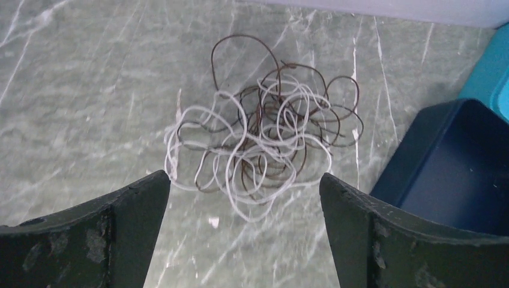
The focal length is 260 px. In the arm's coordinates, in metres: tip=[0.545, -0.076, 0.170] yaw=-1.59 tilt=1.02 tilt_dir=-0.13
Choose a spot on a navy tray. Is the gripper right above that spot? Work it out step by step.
Navy tray: pixel (444, 179)
Spot straight below the gripper: (227, 176)
Error right in the image ≈ 0.291 m
Error up in the image ≈ -0.002 m
Image right, in the arm's axes = (cos(yaw), sin(yaw)) = (cos(-1.59), sin(-1.59)) = (-0.019, -1.000)
Image up, in the arm's axes = (-sin(yaw), cos(yaw)) = (1.000, -0.019)
Move = error right * image right + error up * image up = 0.291 * (-0.019, -1.000) + (-0.002) * (1.000, -0.019) = (-0.008, -0.291) m
Target = tip + move = (0.545, -0.076) + (-0.008, -0.291) = (0.537, -0.367) m
Length of the move = sqrt((-0.008)^2 + (-0.291)^2) = 0.291 m
Lined up (within 0.02 m)? 0.291 >= 0.02, so no
